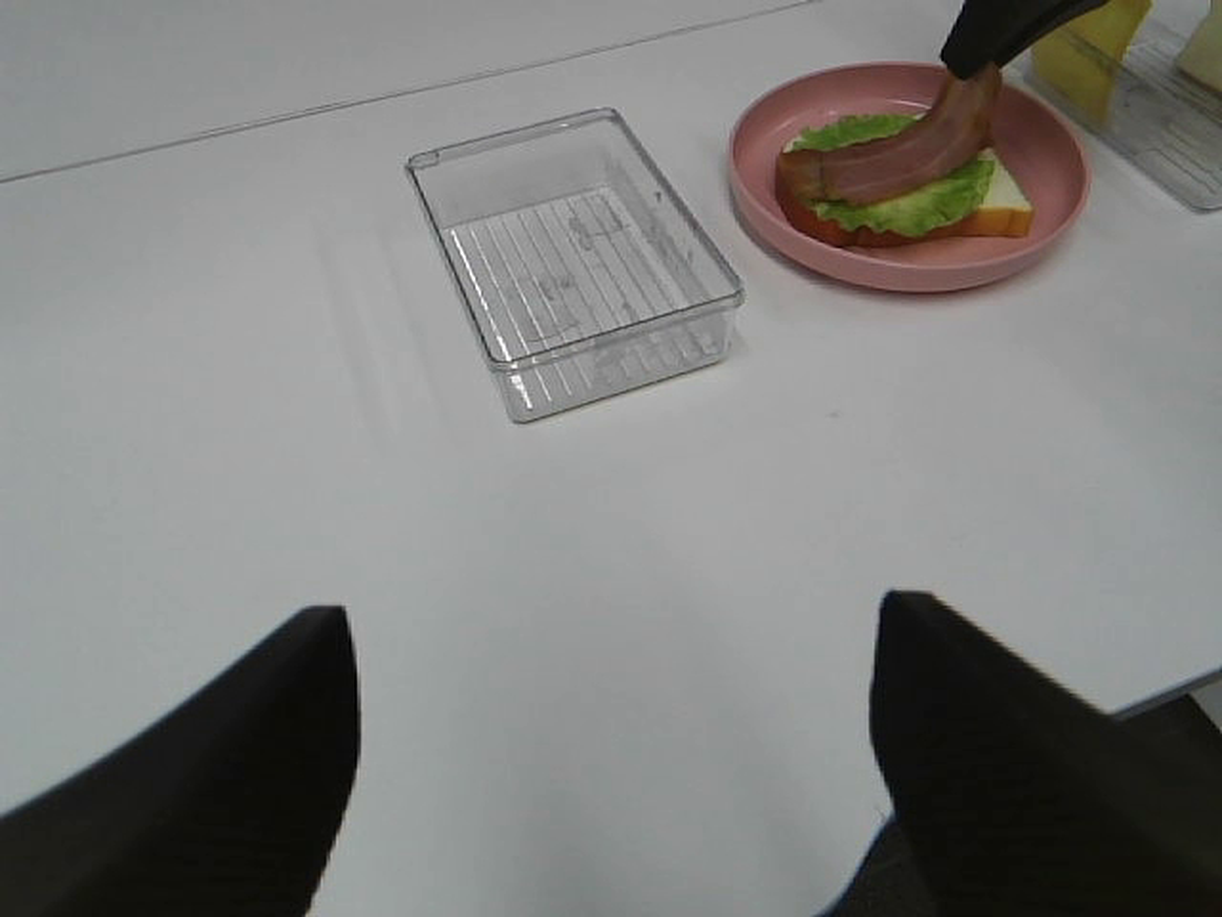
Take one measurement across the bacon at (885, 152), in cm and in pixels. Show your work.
Actual size ≈ 12.2 cm
Edges: (796, 196), (995, 100)
Size in pixels = √((995 − 796)² + (196 − 100)²) = 221 px
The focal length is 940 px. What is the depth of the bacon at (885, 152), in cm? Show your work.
Distance from the camera = focal length × actual size / size in pixels = 940 × 12.2 / 221 = 51.9 cm
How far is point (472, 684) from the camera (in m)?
0.383
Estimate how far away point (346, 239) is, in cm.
58.1
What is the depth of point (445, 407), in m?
0.486
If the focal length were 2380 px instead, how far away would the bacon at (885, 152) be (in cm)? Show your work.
Distance from the camera = focal length × actual size / size in pixels = 2380 × 12.2 / 221 = 131.4 cm
